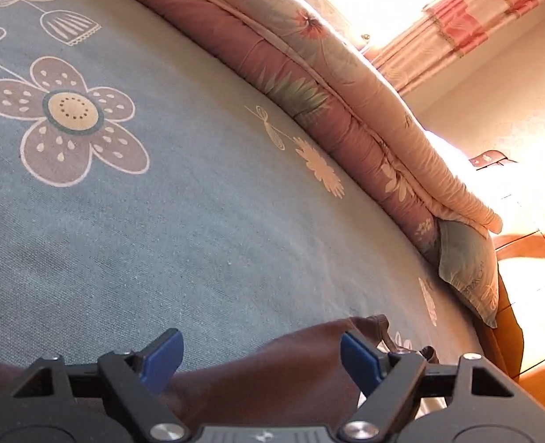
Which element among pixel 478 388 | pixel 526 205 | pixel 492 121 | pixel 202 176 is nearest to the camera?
pixel 478 388

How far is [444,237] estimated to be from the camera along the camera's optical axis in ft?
2.999

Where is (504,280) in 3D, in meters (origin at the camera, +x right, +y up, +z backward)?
(0.910, -0.202, -1.040)

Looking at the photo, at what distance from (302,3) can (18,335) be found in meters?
0.765

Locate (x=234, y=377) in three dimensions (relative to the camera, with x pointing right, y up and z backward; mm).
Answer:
(-24, -97, -189)

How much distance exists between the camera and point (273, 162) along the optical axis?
0.482m

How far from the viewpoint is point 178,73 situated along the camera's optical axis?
1.459 feet

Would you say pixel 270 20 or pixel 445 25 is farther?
pixel 445 25

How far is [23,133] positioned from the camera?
19.2 centimetres

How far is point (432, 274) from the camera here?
886mm

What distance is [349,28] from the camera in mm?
1980

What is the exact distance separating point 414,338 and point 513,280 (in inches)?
33.93

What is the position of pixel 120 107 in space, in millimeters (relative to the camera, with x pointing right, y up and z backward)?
(-153, 120, -298)

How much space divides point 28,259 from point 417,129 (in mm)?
850

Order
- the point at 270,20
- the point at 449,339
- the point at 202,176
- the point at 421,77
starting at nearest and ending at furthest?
the point at 202,176 < the point at 270,20 < the point at 449,339 < the point at 421,77

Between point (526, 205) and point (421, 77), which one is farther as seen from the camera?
point (421, 77)

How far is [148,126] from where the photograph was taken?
1.026ft

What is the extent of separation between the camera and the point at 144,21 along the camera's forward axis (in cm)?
48.8

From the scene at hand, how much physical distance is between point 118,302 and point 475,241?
103.8 cm

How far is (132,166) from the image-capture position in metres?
0.265

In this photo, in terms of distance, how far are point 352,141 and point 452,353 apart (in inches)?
21.97

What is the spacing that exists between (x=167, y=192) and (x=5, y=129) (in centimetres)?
15.3

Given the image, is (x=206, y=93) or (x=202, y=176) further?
(x=206, y=93)
